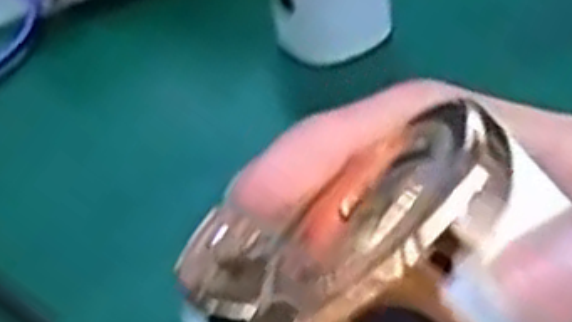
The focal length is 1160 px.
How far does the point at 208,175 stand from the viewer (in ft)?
2.313

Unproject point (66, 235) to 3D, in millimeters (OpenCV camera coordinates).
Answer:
(-131, 45, 702)

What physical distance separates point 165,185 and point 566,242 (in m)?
0.539

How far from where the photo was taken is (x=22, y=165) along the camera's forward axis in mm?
697

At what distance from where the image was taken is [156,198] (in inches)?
27.83

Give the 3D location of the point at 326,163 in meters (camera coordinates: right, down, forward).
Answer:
(0.008, 0.001, 0.228)

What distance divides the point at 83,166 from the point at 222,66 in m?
0.103

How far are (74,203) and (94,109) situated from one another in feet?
0.189

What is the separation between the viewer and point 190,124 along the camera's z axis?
70.1 cm

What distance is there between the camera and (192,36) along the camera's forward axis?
2.254 ft

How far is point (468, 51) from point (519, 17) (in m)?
0.044

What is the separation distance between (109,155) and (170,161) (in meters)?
0.036

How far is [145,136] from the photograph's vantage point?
27.61 inches

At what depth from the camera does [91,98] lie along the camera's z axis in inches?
27.41

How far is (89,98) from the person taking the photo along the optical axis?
697mm

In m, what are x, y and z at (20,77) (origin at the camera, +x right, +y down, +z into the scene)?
(-0.153, -0.048, 0.688)

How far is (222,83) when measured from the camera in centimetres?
69.2
